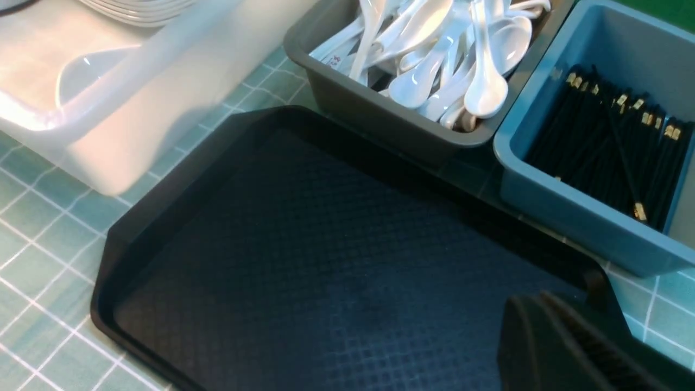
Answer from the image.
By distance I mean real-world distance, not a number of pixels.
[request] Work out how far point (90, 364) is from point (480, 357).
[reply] approximately 0.326 m
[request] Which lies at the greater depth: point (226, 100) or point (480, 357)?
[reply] point (226, 100)
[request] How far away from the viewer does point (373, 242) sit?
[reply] approximately 0.484 m
